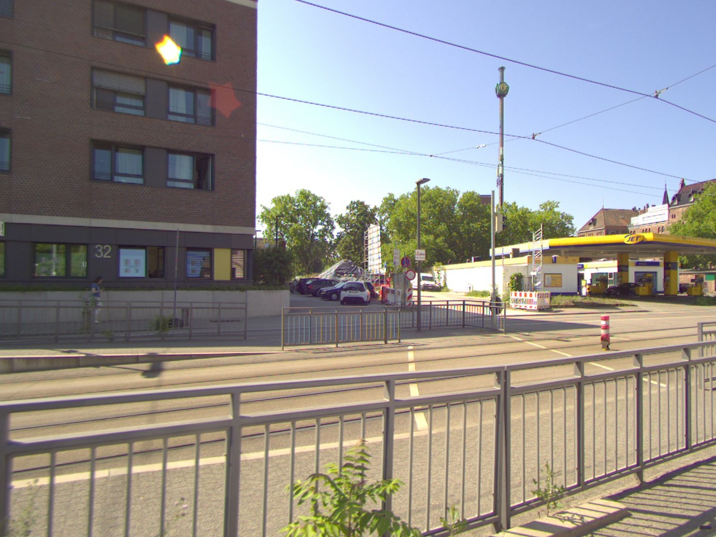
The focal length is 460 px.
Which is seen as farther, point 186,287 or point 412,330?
point 186,287

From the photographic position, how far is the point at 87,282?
19036 mm

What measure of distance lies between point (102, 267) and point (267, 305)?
277 inches

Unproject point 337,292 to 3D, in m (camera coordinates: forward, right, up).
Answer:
(34.02, -1.53, -1.77)

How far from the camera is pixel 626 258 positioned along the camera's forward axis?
64480 millimetres

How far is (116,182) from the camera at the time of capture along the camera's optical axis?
19.5 m

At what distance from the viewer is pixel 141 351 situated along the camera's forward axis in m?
9.21

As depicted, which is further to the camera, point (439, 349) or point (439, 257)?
point (439, 257)

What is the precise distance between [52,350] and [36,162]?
13.2m

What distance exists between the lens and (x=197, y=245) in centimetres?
2122

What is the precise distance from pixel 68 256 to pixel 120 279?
2.13 meters

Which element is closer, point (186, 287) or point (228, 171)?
point (186, 287)

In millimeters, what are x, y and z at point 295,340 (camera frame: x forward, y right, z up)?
(10936, -1480, -1655)

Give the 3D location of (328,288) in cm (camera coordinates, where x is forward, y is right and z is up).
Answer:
(3375, -213, -141)

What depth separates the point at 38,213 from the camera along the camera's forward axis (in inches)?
720

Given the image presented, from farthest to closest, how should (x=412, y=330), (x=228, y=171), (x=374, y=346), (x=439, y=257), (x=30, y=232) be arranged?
(x=439, y=257), (x=228, y=171), (x=30, y=232), (x=412, y=330), (x=374, y=346)

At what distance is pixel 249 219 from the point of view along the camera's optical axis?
72.0 feet

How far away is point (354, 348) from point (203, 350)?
3.27 metres

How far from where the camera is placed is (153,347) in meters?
9.72

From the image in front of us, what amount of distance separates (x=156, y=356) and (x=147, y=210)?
41.2 ft

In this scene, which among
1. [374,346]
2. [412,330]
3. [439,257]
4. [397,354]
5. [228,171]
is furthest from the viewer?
[439,257]

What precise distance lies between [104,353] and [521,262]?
38.4 meters

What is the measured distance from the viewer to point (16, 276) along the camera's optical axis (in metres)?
18.0
